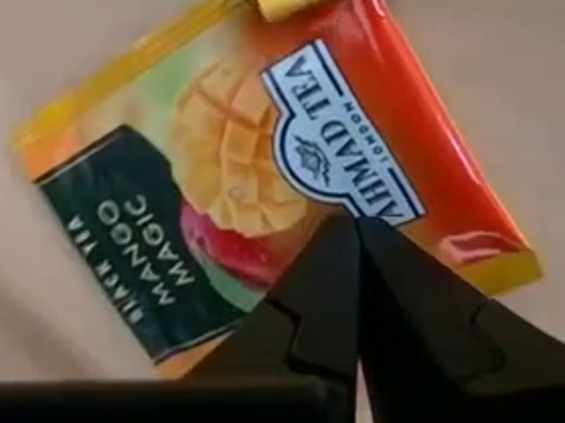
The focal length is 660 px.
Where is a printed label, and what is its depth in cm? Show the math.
Location: (337, 160)
Edge pixels: (275, 63), (370, 216)
Apparent size = sqrt((370 - 275)^2 + (216 - 63)^2) = 180 px
True size ≈ 2.8 cm
Depth = focal length * true size / apparent size = 660 * 2.8 / 180 = 10.3 cm
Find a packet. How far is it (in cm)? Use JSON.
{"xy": [260, 126], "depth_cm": 10.3}
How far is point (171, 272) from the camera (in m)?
0.115
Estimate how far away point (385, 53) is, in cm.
9.3
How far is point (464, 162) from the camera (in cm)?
9.3
